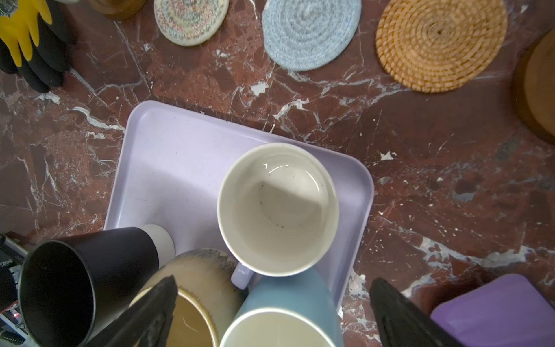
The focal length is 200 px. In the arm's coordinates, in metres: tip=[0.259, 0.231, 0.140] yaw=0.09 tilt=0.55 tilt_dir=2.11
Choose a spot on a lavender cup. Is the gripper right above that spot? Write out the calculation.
Lavender cup: at (277, 207)
Where the gripper would land: (297, 224)
Offset right in the picture ≈ -0.021 m
Offset up in the picture ≈ 0.018 m
Picture right, in the arm's axes = (cos(yaw), sin(yaw)) = (cos(0.09), sin(0.09)) = (0.996, 0.090)
Picture up, in the arm's axes = (-sin(yaw), cos(yaw)) = (-0.090, 0.996)
Move = offset right · picture right + offset up · picture up = -0.021 · (0.996, 0.090) + 0.018 · (-0.090, 0.996) = (-0.023, 0.016) m
New position = tip + move = (0.259, 0.231) + (-0.023, 0.016) = (0.236, 0.247) m
Distance to move = √((-0.023)² + 0.016²) = 0.028 m
Lined up (within 0.02 m)? 0.028 ≥ 0.02, so no
